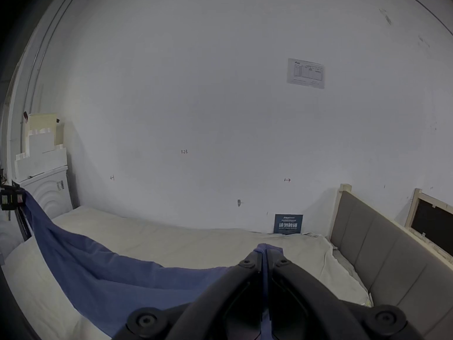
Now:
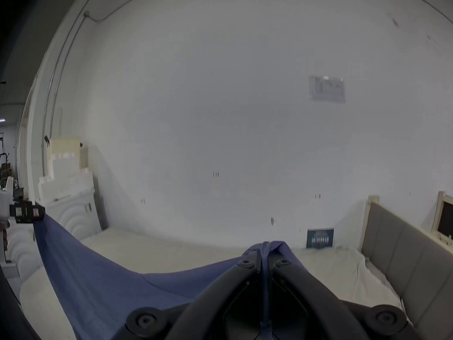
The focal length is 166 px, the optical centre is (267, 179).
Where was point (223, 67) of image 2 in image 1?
[203, 43]
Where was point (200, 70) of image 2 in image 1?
[180, 45]
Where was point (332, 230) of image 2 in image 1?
[300, 216]
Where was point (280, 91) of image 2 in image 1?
[257, 70]
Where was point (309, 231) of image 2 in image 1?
[277, 215]
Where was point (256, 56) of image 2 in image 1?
[238, 35]
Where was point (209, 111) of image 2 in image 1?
[183, 86]
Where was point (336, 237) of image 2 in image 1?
[304, 223]
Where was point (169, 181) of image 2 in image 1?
[138, 157]
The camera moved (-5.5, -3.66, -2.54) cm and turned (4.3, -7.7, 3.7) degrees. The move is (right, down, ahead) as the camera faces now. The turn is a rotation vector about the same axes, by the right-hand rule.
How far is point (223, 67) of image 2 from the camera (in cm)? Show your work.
In image 1: (203, 43)
Lens distortion: too large to triangulate
Depth by eye ≈ 87.2 cm
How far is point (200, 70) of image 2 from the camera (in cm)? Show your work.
In image 1: (180, 45)
Lens distortion: too large to triangulate
Depth by eye ≈ 87.8 cm
